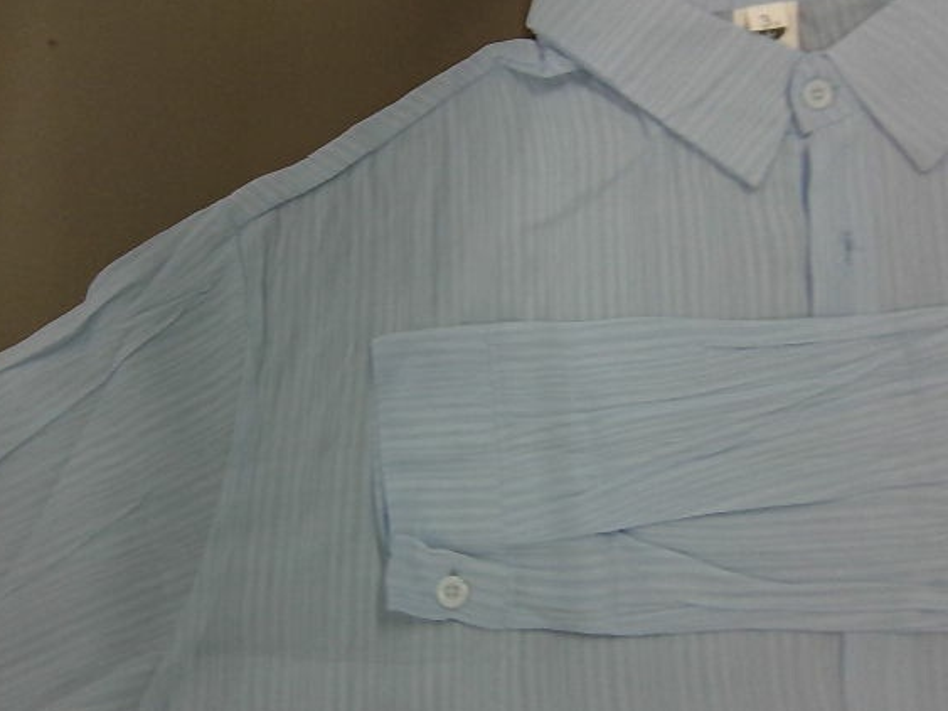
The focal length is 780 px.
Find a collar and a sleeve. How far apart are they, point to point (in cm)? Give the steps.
Collar: pixel (623, 7), depth: about 33.5 cm
Sleeve: pixel (617, 477), depth: about 30.7 cm
Gap in the image plane: about 19.8 cm
Depth gap = 33.5 - 30.7 = 2.8 cm
Straight-line distance = sqrt(gap in the image plane^2 + depth gap^2) = sqrt(19.8^2 + 2.8^2) = 20.0 cm
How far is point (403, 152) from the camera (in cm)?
34.5
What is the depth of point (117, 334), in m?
0.35
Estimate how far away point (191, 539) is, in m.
0.33
